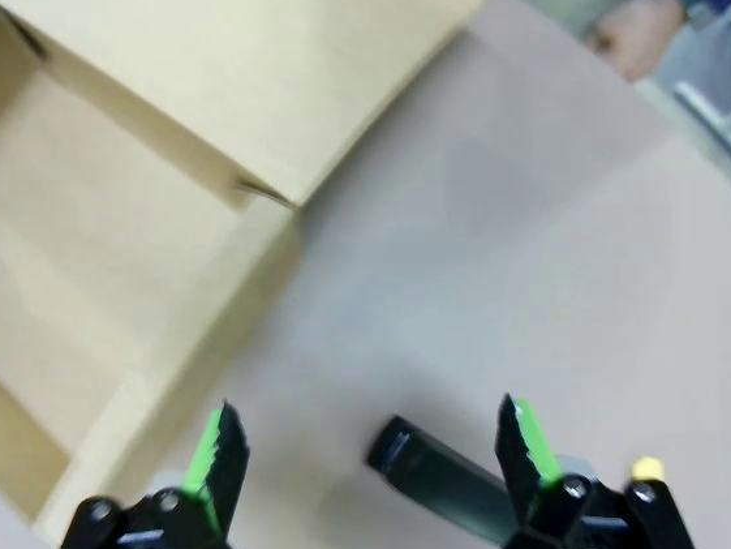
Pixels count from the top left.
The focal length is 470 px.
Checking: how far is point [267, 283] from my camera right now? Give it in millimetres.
216 millimetres.
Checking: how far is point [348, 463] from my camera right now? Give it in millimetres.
247 millimetres.
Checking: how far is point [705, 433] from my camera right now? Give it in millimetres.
266 millimetres.
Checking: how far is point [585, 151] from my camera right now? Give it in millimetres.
294 millimetres.
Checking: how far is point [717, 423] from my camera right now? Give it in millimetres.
268 millimetres.
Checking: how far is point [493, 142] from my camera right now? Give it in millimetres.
288 millimetres.
